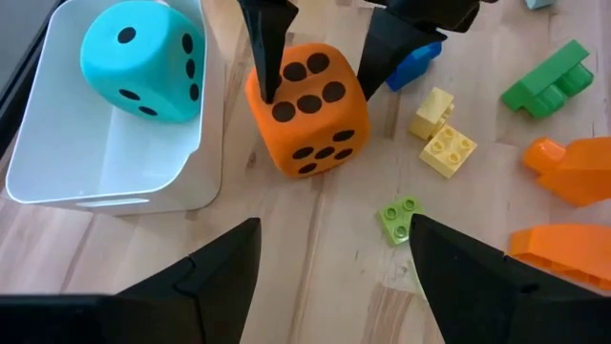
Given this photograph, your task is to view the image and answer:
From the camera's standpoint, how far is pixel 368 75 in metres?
0.25

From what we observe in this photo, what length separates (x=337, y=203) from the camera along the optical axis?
0.896ft

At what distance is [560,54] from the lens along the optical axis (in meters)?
0.26

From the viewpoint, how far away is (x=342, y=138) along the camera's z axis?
0.762ft

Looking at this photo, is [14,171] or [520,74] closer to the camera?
[14,171]

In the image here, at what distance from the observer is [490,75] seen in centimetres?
29.6

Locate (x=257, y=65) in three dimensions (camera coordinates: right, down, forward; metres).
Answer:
(-0.033, -0.072, 0.202)

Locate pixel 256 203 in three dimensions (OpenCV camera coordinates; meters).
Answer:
(-0.047, 0.025, 0.282)

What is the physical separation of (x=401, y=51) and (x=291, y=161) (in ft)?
0.37

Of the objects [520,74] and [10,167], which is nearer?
[10,167]

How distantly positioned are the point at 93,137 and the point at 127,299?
1.092ft

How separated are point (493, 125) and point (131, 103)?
33.0cm

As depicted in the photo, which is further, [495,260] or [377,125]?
[377,125]

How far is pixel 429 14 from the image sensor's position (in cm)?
20.1

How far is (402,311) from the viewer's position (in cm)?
23.9

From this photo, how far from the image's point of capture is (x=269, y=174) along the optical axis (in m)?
0.29

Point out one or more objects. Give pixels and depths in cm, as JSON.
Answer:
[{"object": "orange foam die", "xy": [310, 109], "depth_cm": 21.6}, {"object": "small green block", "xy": [401, 215], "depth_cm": 24.3}, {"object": "teal die", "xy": [143, 57], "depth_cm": 24.2}, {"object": "blue block", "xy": [414, 62], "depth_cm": 27.6}, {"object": "white tray", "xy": [57, 163], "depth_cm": 26.3}]

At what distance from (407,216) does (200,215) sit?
18.2 centimetres
